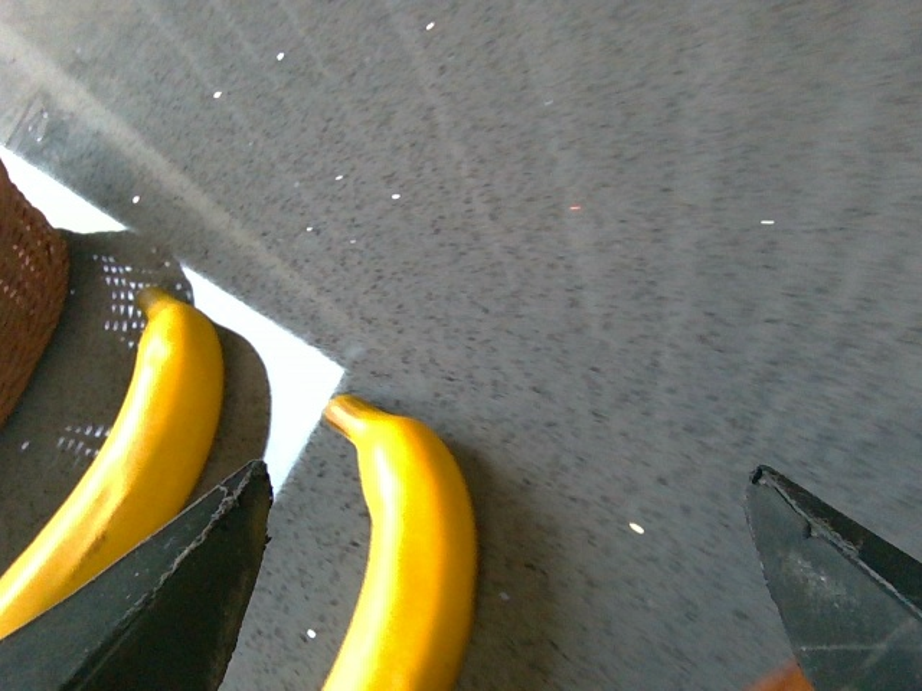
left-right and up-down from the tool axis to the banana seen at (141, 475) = Left by 0.15 m and down by 0.10 m.
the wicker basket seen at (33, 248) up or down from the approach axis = Down.
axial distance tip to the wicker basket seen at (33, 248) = 0.25 m.
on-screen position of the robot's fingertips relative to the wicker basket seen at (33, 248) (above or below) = Below.
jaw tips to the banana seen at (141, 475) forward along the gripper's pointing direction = 0.11 m.
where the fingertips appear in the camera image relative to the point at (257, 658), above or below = Above.
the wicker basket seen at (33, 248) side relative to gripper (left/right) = Left.
